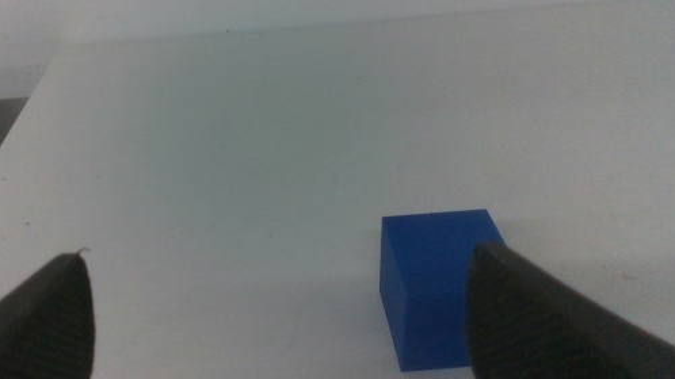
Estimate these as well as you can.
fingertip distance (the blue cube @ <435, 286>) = 157 mm
